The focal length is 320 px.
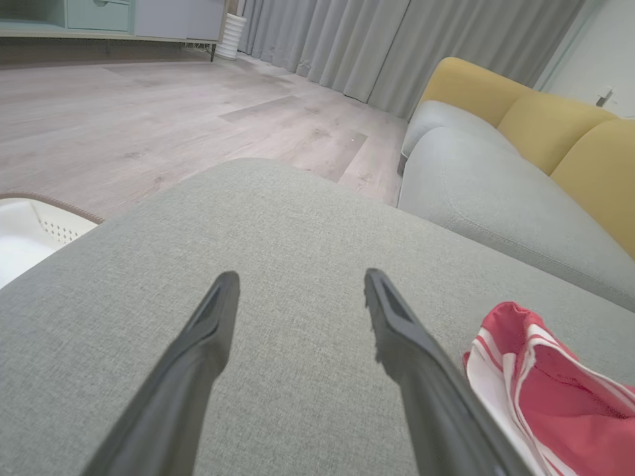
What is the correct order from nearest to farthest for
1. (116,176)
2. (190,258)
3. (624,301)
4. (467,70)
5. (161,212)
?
1. (190,258)
2. (161,212)
3. (624,301)
4. (116,176)
5. (467,70)

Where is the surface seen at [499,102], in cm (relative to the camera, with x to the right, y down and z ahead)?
(140.6, -105.6, 258.4)

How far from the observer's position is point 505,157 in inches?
51.63

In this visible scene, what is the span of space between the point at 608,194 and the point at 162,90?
6.934ft

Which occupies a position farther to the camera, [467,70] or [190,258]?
[467,70]

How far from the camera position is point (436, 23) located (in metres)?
3.267

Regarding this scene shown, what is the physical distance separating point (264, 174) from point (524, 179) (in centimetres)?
95.0

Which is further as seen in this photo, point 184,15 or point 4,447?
point 184,15

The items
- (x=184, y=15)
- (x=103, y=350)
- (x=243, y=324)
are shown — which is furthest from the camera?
(x=184, y=15)

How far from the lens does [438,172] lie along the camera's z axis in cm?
99.1

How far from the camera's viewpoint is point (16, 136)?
97.3 cm

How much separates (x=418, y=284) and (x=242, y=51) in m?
4.235

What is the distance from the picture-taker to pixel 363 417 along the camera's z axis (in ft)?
0.674

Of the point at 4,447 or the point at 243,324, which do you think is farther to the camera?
the point at 243,324

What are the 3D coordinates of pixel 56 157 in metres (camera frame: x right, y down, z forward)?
(-0.817, -0.254, 0.954)

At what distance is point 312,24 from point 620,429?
4.102 m

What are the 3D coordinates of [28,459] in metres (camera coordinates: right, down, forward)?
(-0.144, 0.111, 0.140)

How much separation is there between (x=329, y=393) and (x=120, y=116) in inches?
61.15

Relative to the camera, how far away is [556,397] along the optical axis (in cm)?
22.7

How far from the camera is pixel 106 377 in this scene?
0.177 m

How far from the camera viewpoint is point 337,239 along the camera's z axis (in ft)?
1.190

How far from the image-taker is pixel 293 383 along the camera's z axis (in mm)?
208

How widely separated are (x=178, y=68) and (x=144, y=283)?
2.566 meters
